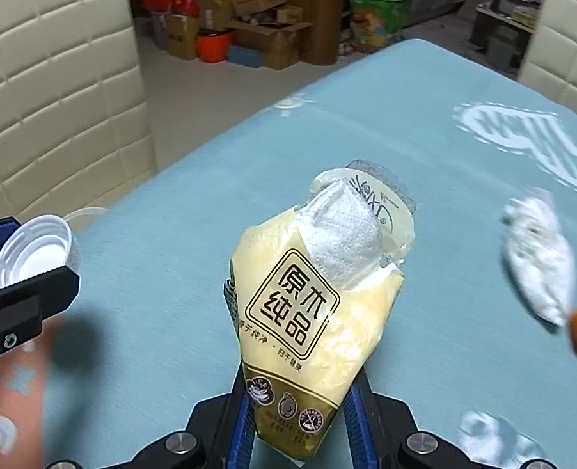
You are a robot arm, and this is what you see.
Measured from the camera, the farther of the point at (520, 304) and the point at (280, 407) is the point at (520, 304).
The z-distance from the camera to the point at (64, 148) is 51.1 cm.
From the lens, the point at (391, 324) is about 18.7 cm away.
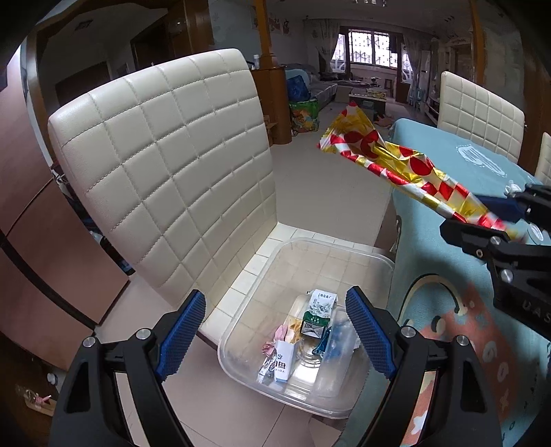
Measured from the camera, the farther of the point at (274, 139) and the point at (288, 364) is the point at (274, 139).
The z-distance from the camera to the point at (198, 282) is 39.9 cm.
From the lens, the point at (383, 340) is about 6.8 cm away.
